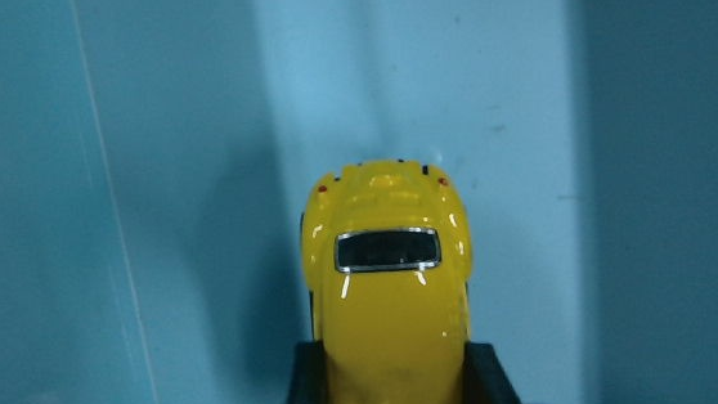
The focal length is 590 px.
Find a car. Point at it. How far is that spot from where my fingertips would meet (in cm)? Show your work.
Where the fingertips would meet: at (395, 383), depth ≈ 16.0 cm
Car: at (386, 233), depth ≈ 14.9 cm
Forward = object depth - fingertip depth = 14.9 - 16.0 = -1.1 cm
Right of the fingertips ≈ -0.3 cm
Down from the fingertips ≈ -4.1 cm
Straight-line distance = √(forward² + right² + down²) = √((-1.1)² + (-0.3)² + (-4.1)²) = 4.3 cm
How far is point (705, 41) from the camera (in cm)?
19.3
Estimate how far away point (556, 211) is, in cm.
20.5
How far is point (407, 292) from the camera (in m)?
0.146
